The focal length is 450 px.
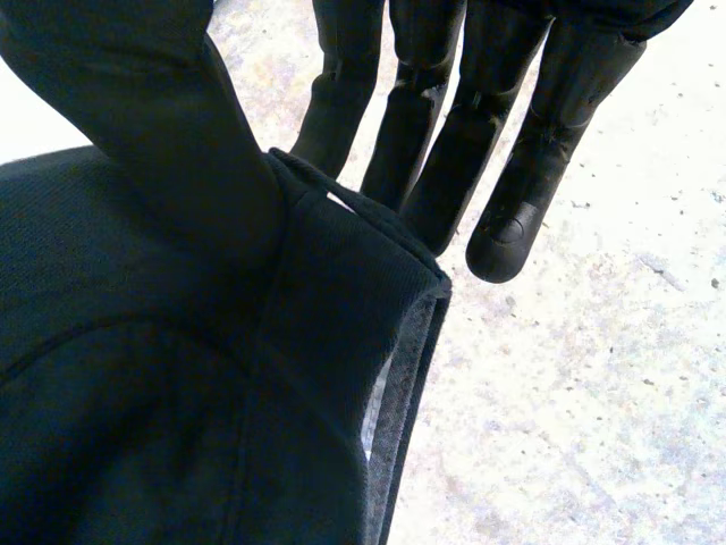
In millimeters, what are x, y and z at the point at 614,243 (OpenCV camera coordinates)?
(352, -35, 613)

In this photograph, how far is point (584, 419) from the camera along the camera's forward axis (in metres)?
0.597

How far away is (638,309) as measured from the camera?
1.951ft

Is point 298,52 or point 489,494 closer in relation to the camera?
point 489,494

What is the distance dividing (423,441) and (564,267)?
32.2 cm

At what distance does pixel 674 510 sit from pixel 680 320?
0.780 ft

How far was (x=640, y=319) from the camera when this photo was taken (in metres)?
0.592

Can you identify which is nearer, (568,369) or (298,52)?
(568,369)

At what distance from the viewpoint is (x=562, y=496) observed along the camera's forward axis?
1.948 feet

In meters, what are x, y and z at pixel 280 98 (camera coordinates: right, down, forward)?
(-0.140, -0.305, 0.798)

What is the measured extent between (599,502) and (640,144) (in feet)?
1.597

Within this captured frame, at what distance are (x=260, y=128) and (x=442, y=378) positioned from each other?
529mm

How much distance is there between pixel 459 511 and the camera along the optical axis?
0.629m

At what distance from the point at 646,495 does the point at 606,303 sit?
24.8 centimetres

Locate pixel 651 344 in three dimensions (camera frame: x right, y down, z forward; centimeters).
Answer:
(38.6, 10.0, 58.5)

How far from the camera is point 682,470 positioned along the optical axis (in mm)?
558

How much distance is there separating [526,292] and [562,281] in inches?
1.96

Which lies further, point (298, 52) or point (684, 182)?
point (298, 52)

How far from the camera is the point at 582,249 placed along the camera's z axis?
0.624 m

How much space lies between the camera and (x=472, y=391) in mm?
644

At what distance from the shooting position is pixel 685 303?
579 millimetres
